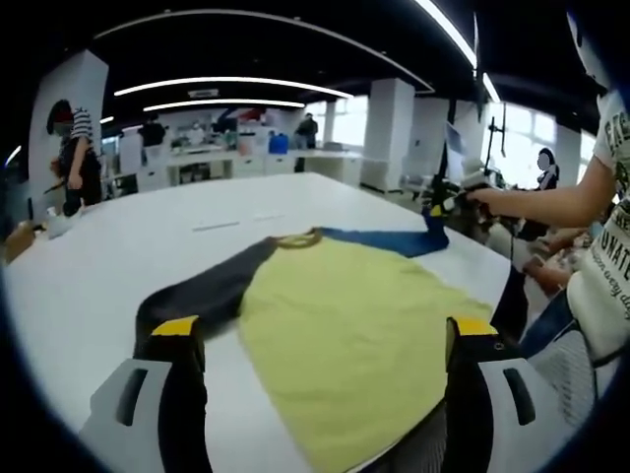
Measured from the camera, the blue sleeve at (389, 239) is 0.499 m away.
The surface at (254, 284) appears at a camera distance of 0.316 m.
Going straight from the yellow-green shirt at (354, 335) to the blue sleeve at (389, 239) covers 0.305 m.
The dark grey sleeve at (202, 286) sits 0.290 m from the camera.
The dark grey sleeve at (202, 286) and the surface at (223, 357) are 0.140 m apart.
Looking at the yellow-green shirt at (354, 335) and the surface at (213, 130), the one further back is the surface at (213, 130).
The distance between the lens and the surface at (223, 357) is 0.192 m.
